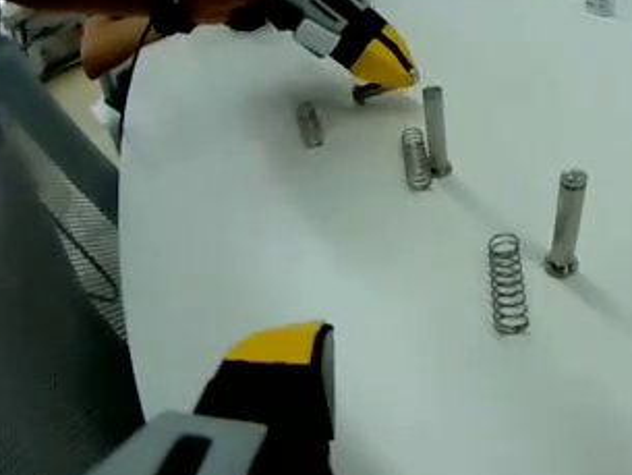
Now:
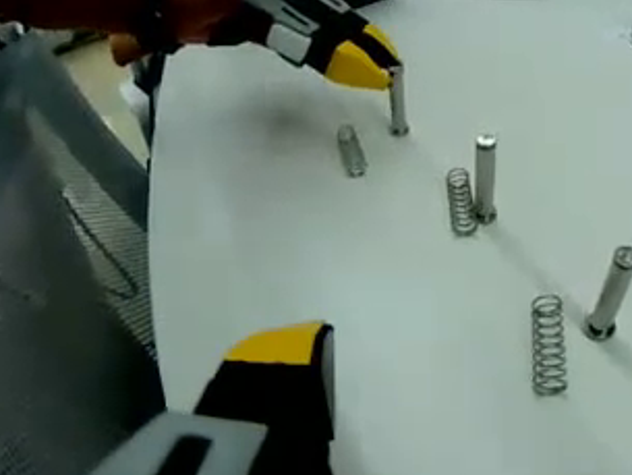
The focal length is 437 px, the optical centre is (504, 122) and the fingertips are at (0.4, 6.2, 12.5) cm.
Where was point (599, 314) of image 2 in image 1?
[558, 249]
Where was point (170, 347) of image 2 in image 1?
[140, 328]
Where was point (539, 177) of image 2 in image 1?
[494, 132]
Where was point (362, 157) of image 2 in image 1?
[319, 129]
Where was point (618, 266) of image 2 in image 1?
[567, 189]
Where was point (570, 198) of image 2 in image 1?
[526, 148]
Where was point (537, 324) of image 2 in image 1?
[494, 264]
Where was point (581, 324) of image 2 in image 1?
[541, 262]
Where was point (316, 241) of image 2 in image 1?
[278, 209]
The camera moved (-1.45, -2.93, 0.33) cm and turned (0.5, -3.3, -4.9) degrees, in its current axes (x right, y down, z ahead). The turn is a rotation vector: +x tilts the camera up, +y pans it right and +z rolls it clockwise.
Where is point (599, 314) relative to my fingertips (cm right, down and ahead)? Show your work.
In image 1: (558, 249)
Lens distortion: too large to triangulate
Depth ~ 19.4 cm
Right of the camera ~ 4.6 cm
Down from the camera ~ 9.3 cm
Offset = (right, down, depth) - fingertips = (4.6, 9.3, 19.4) - (0.4, 6.2, 12.5) = (4.2, 3.1, 6.9) cm
Would the fingertips close on that exact spot? no
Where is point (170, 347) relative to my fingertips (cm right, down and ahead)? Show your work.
In image 1: (140, 328)
Lens distortion: too large to triangulate
Depth ~ 15.7 cm
Right of the camera ~ -17.6 cm
Down from the camera ~ 11.8 cm
Offset = (right, down, depth) - fingertips = (-17.6, 11.8, 15.7) - (0.4, 6.2, 12.5) = (-18.0, 5.6, 3.2) cm
Would the fingertips close on that exact spot? no
